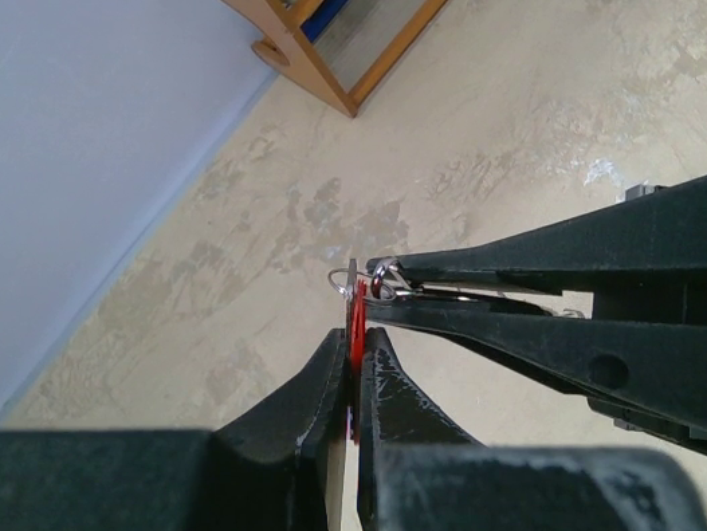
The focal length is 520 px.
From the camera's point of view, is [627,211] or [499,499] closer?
[499,499]

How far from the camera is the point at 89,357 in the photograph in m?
0.693

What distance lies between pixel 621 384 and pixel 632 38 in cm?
51.5

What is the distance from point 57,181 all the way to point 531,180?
53.7 centimetres

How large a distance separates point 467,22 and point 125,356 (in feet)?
1.891

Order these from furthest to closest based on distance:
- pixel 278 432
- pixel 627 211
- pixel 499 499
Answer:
pixel 627 211
pixel 278 432
pixel 499 499

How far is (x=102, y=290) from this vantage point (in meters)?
0.720

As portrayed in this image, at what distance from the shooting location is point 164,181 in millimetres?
714

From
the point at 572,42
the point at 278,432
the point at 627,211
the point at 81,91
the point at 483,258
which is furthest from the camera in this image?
the point at 81,91

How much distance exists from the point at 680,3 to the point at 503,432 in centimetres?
45.0

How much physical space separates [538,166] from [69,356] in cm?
63.1

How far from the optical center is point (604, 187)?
0.468m

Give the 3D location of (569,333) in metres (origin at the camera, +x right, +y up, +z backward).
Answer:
(0.049, -0.016, -0.117)

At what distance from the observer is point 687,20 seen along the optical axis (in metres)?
0.477

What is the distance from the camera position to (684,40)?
18.61 inches

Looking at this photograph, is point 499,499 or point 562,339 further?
point 562,339

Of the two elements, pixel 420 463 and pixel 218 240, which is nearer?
pixel 420 463

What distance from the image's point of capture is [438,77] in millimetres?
583

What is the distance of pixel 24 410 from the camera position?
28.19 inches

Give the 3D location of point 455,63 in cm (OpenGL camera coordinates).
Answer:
(11.5, 22.9, -57.7)

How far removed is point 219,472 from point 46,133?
662mm

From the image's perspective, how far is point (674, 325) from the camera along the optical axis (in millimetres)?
98

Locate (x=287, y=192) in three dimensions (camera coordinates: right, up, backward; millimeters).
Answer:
(-78, 88, -629)
